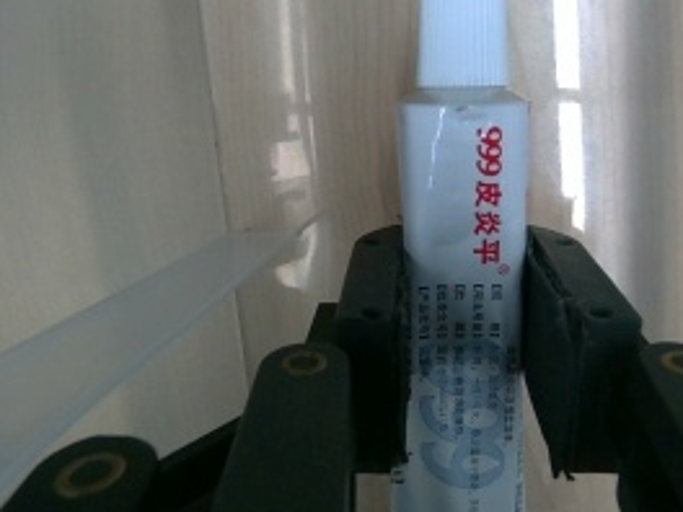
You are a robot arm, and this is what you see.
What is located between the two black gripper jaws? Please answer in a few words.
A white tube with red lettering

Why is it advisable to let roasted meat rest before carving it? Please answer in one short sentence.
Resting allows the meat to retain more of its juices when it is carved.

I want to know how far the white tube seen at (461,265) is from the camera. [inches] Round it. Number only.
3

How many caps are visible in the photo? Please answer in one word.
One

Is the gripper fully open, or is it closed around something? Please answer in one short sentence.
The gripper is closed around an object.

